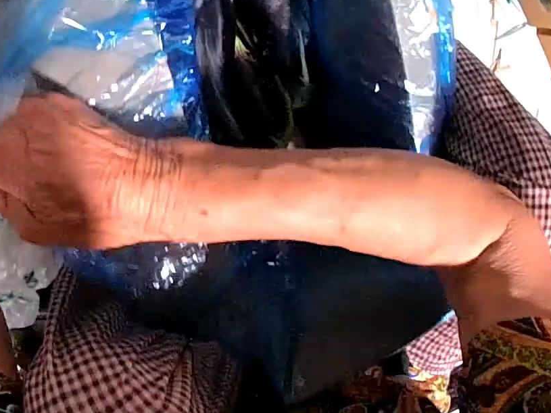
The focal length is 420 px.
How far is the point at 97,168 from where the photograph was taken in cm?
17.5

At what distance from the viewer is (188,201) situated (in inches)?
7.54

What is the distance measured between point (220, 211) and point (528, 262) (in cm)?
18.0

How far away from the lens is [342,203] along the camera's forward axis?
0.209 m

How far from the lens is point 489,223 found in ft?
0.718

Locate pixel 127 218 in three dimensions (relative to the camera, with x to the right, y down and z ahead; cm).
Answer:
(-6.8, 0.6, 18.4)

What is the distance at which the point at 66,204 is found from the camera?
16.9 cm

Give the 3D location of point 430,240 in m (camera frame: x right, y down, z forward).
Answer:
(0.087, 0.019, 0.219)

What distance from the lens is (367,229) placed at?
214mm

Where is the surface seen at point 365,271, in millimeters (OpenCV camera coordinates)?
(70, 49, 308)

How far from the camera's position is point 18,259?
291 millimetres

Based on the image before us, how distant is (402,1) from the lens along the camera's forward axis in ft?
0.889

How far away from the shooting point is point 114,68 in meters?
0.225
